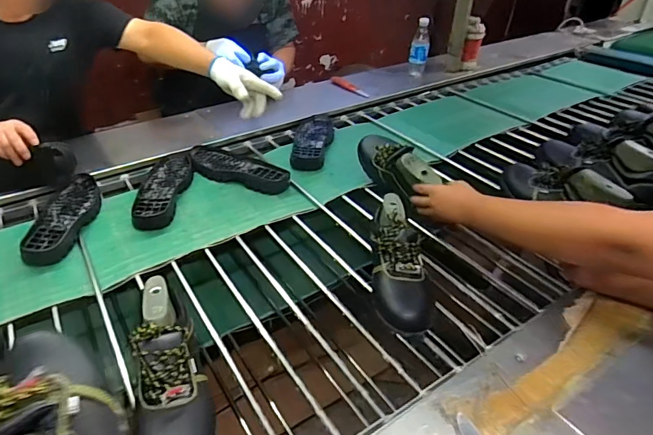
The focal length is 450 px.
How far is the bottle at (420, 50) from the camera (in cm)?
166.6
